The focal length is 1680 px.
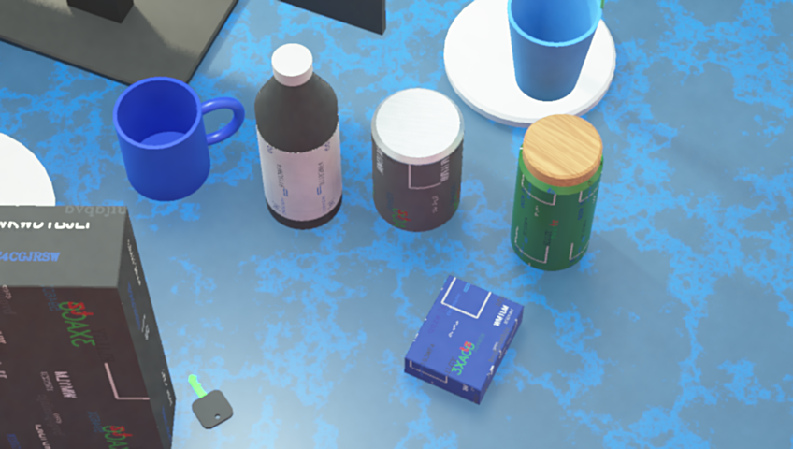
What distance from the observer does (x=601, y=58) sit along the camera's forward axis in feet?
4.87

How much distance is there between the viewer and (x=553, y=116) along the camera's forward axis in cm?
129.4

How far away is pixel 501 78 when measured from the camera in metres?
1.47

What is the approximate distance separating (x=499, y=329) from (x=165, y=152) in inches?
12.03

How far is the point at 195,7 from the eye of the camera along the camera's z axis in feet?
4.99

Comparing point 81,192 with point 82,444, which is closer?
point 82,444

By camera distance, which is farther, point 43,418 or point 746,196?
point 746,196

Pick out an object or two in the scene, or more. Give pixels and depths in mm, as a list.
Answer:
- can (417, 159): 1313 mm
- mug (165, 123): 1443 mm

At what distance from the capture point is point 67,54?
4.894ft

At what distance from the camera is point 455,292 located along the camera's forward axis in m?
1.34

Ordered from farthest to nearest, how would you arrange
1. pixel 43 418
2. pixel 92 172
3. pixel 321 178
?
pixel 92 172, pixel 321 178, pixel 43 418

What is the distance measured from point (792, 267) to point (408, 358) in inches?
13.14

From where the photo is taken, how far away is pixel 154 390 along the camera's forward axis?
121.1 cm

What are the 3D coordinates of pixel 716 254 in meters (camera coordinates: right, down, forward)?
(0.266, 0.025, 1.393)

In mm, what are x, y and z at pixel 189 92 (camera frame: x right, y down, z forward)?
(-171, -109, 1387)

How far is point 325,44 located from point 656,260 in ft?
1.18

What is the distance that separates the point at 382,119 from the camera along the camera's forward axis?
133.2cm

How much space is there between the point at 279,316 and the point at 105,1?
1.123ft
